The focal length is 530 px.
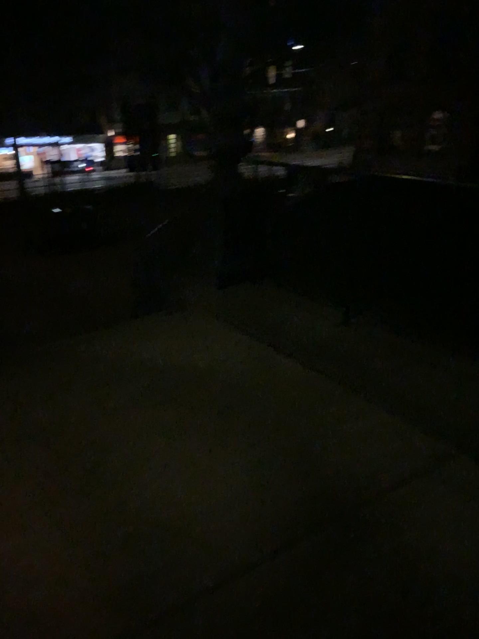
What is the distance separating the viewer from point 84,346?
380 cm

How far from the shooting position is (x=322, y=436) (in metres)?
2.67

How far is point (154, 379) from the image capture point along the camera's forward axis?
3.29 meters

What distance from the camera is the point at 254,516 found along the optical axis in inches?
84.2

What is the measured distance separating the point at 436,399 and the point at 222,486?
1.23 meters

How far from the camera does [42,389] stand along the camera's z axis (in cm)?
317

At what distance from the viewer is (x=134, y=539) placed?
2.03 meters

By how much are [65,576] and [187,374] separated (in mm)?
1605

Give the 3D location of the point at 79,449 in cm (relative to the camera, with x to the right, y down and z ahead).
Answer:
(-77, 66, 258)

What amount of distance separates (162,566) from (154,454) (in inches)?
27.1

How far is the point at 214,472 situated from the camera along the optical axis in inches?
94.7

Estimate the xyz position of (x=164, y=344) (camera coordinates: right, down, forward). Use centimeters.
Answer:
(-53, 23, 380)

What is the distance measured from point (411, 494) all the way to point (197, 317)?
238 cm

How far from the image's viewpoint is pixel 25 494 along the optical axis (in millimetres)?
2270

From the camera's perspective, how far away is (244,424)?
2.79 metres

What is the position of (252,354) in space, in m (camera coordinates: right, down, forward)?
(0.09, 0.28, 3.60)
